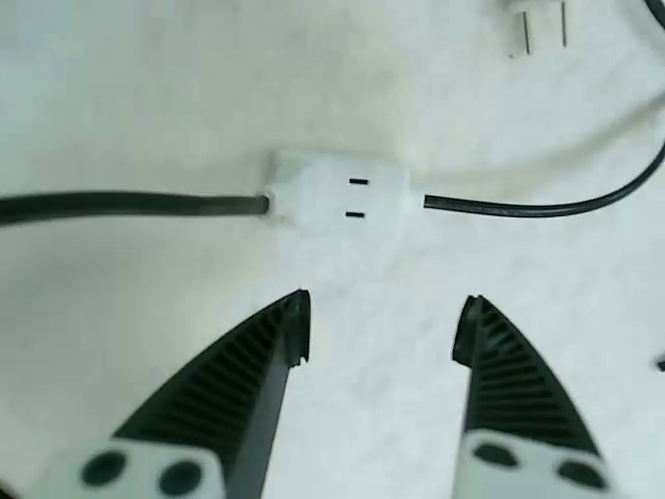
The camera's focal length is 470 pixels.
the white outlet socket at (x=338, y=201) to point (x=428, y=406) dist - 9.8 centimetres
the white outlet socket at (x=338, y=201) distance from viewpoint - 18.3 centimetres
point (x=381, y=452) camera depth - 20.7 centimetres
